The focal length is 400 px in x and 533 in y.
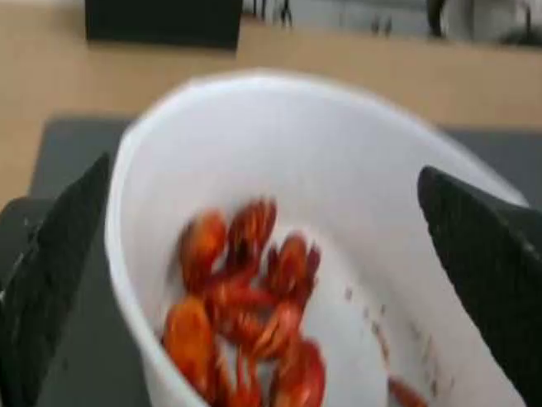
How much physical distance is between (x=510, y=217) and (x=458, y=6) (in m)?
2.283

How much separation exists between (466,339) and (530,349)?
0.592 feet

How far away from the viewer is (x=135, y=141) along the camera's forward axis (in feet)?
0.714

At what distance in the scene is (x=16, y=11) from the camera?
52.6 centimetres

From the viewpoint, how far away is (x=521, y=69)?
778mm

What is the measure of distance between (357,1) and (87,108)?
298.9 cm

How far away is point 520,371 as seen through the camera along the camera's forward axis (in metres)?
0.094

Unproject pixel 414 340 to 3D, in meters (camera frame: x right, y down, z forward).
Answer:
(0.096, 0.069, 0.287)

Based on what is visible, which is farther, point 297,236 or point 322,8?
point 322,8

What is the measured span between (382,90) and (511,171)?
0.176 meters

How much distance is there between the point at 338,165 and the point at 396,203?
0.149 ft

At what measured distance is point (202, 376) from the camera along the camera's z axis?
0.201 meters

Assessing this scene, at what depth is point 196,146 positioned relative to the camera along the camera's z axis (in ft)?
0.869

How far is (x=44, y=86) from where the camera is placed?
41.8 centimetres

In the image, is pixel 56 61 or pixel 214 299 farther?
pixel 56 61

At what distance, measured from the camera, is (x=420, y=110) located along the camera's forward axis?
567 millimetres

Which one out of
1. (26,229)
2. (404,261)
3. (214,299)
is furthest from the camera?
(404,261)

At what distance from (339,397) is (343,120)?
0.467ft

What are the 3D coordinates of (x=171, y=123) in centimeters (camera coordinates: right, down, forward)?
(-6.2, -3.7, 24.3)

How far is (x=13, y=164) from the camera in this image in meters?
0.331

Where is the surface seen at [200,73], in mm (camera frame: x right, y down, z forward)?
(-92, -126, 511)

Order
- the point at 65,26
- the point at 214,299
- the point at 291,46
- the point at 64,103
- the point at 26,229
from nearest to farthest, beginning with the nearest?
the point at 26,229 < the point at 214,299 < the point at 64,103 < the point at 65,26 < the point at 291,46
